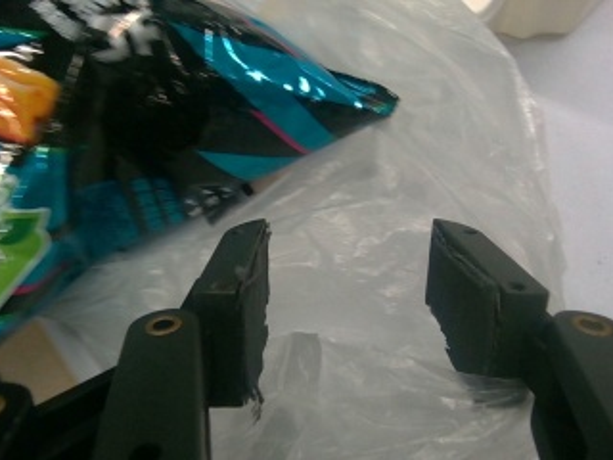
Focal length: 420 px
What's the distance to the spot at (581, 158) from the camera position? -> About 0.187 m
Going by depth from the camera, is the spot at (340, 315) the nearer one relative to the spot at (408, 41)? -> Yes
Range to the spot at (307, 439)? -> About 0.143 m
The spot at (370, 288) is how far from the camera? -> About 0.172 m
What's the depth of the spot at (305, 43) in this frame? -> About 0.236 m
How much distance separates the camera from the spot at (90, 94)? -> About 0.140 m
